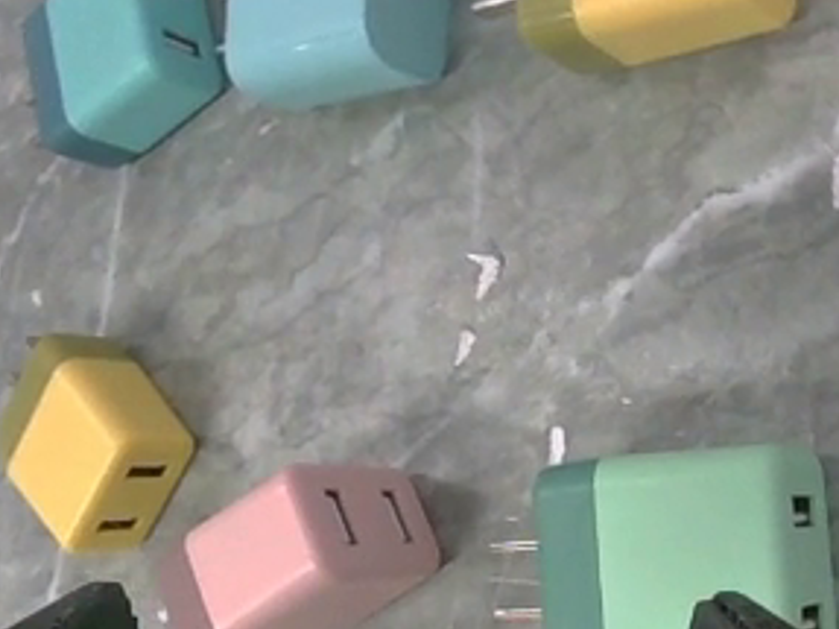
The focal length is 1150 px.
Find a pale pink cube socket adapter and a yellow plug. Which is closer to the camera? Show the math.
Pale pink cube socket adapter: pixel (282, 571), depth ≈ 22.1 cm
Yellow plug: pixel (95, 446), depth ≈ 28.1 cm
Comparison: 22.1 < 28.1
Answer: pale pink cube socket adapter
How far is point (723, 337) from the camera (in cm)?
21.2
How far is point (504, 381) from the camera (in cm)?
24.0
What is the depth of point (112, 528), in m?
0.296
